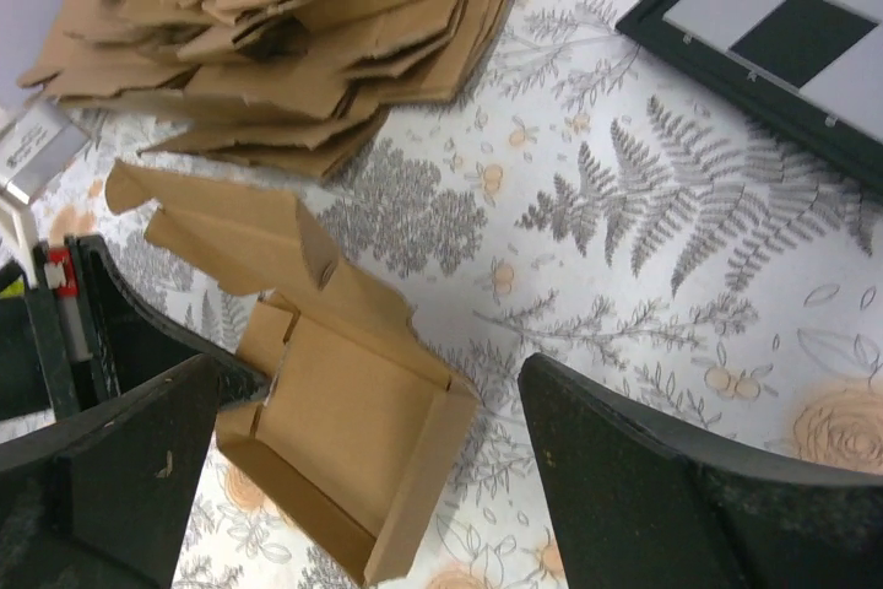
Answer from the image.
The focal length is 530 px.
**How much distance separates the camera from the chessboard at (787,55)?**
approximately 21.6 cm

**Distance the end effector must still advance to come level with the small brown kraft cardboard box at (346,444)?**
approximately 3.2 cm

**I need to line up with the chessboard at (787,55). How far sideways?**
right 17.2 cm

**In order to align with the small brown kraft cardboard box at (346,444), should the arm translate left or right?**
left

